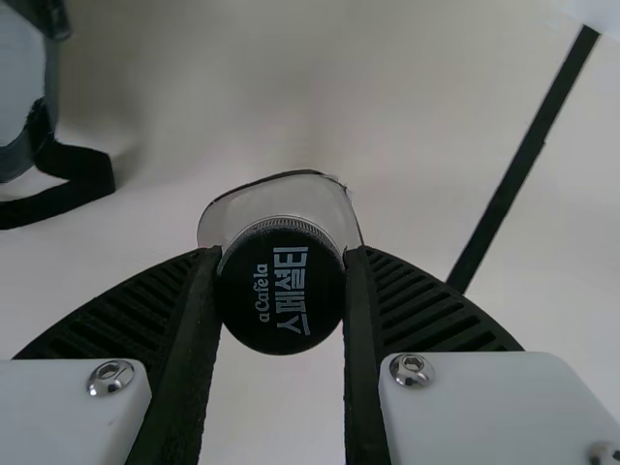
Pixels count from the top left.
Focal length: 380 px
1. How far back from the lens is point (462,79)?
roughly 341 mm
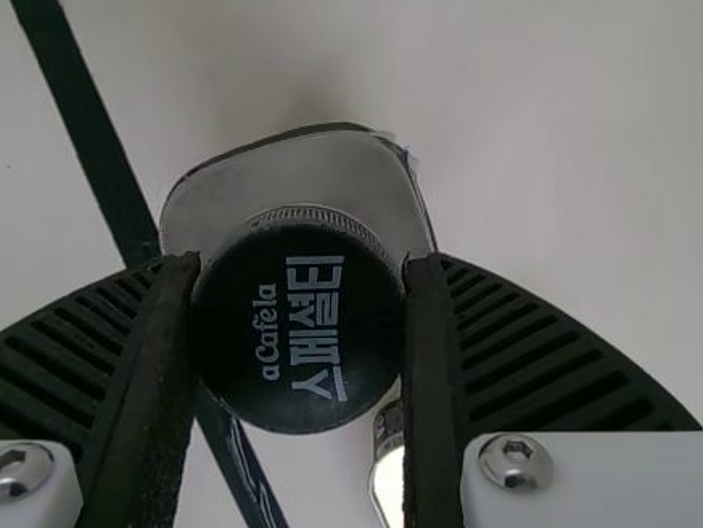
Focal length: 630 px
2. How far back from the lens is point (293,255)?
roughly 105 mm
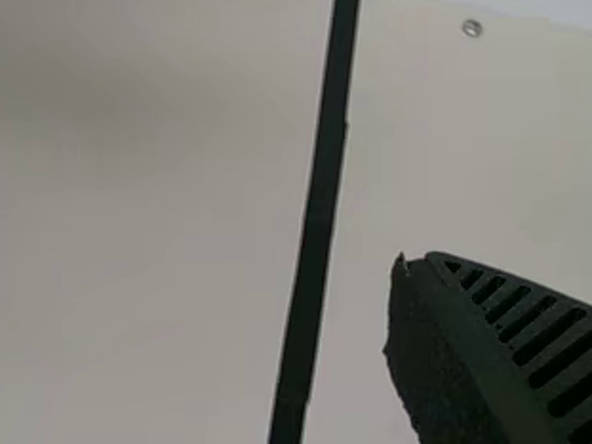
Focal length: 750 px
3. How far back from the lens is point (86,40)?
roughly 467 mm
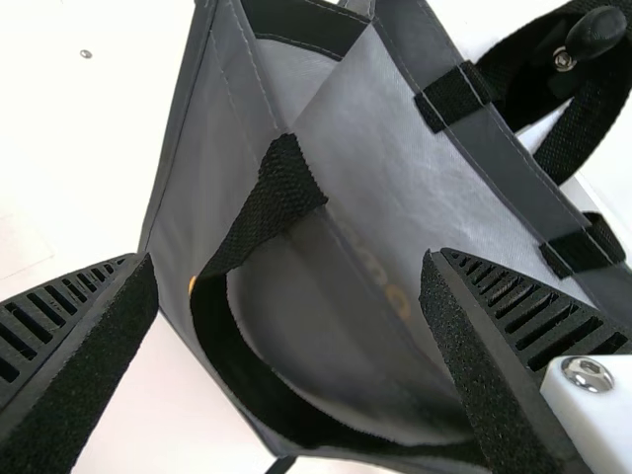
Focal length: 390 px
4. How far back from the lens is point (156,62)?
roughly 600 mm
